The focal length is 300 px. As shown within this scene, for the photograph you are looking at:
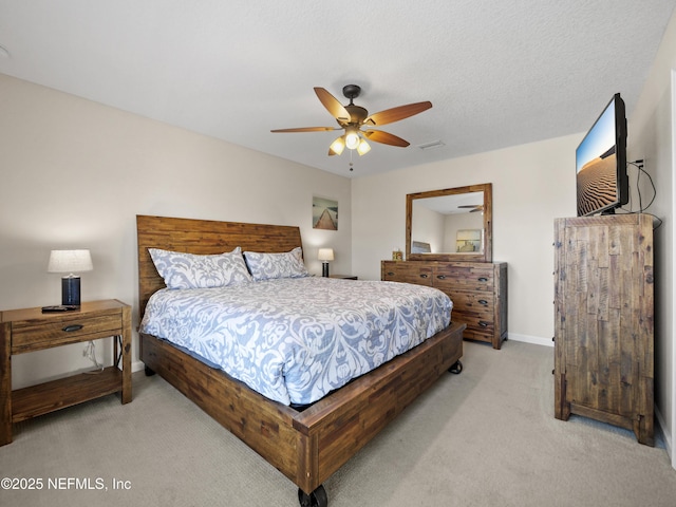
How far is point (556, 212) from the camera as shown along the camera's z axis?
3.68 metres

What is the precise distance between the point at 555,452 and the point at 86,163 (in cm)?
418

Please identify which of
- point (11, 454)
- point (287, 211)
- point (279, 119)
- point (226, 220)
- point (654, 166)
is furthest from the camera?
point (287, 211)

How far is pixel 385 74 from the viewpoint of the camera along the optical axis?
91.3 inches

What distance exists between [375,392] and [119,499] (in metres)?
1.36

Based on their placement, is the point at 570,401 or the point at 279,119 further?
the point at 279,119

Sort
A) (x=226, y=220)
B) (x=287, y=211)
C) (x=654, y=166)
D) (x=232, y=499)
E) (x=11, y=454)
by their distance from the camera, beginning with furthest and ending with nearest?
(x=287, y=211) → (x=226, y=220) → (x=654, y=166) → (x=11, y=454) → (x=232, y=499)

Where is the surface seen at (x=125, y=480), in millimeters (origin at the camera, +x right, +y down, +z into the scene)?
(-1113, 1185, 1583)

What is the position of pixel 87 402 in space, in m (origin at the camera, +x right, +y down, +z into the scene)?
(-1.97, 1.17, 2.38)

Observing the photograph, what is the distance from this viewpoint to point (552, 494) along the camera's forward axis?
1472mm

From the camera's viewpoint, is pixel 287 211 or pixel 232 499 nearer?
pixel 232 499

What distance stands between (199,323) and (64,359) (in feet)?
5.17

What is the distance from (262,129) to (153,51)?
4.56ft

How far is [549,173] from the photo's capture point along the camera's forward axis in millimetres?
3717

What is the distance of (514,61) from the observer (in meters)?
2.18

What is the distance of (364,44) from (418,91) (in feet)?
2.59

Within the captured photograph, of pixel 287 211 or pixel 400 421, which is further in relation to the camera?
pixel 287 211

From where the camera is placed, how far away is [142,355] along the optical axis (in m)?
2.91

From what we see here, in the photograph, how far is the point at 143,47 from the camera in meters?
2.03

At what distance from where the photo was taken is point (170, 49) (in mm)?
2053

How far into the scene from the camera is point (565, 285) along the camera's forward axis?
2072 mm

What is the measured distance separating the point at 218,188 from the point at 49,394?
8.05ft

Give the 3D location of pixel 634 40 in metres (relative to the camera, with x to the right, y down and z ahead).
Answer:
(1.92, -1.38, 1.96)
